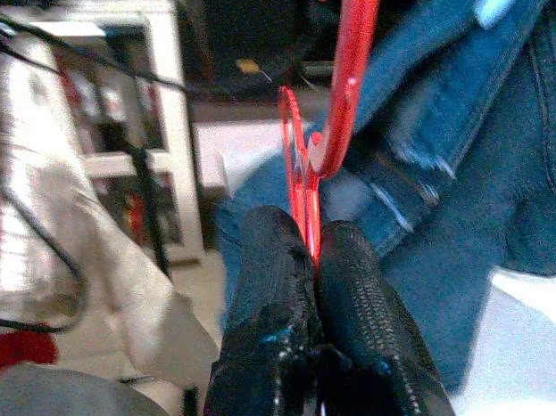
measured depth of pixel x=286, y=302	6.0 centimetres
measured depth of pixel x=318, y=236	8.7 centimetres
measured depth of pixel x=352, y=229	8.6 centimetres
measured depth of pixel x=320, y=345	6.1 centimetres
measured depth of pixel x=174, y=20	83.6 centimetres
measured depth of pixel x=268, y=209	9.1 centimetres
